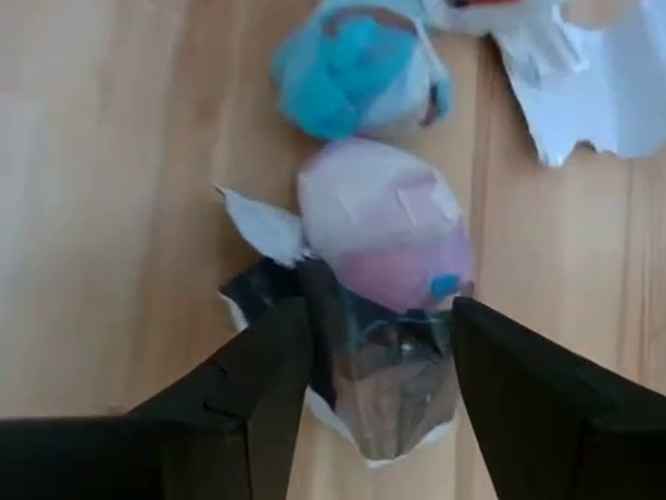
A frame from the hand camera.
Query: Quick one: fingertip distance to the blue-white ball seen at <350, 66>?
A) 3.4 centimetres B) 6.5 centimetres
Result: B) 6.5 centimetres
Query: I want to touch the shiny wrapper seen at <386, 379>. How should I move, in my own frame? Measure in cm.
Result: right by 0.1 centimetres, down by 1.5 centimetres, back by 0.2 centimetres
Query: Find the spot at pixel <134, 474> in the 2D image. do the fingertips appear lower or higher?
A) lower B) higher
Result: B) higher
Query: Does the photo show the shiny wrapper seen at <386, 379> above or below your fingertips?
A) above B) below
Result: B) below
